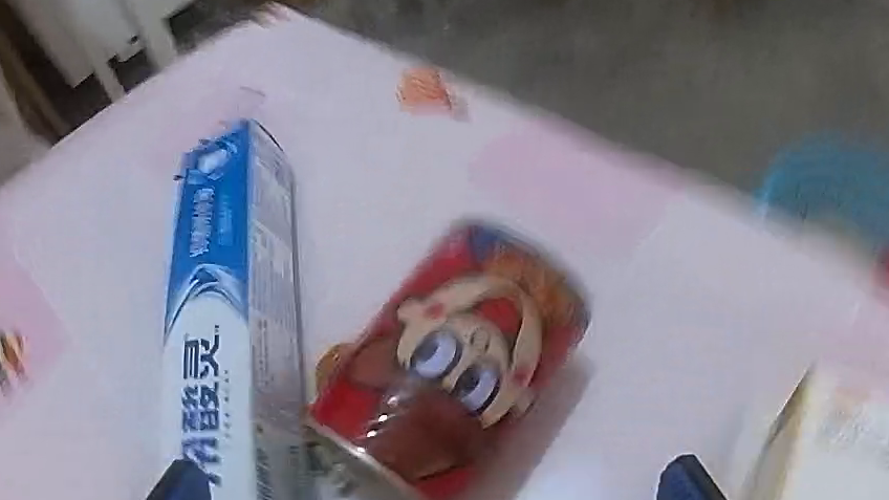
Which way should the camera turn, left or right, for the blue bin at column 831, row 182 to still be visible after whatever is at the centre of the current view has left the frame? right
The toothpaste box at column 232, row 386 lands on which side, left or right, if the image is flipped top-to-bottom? left
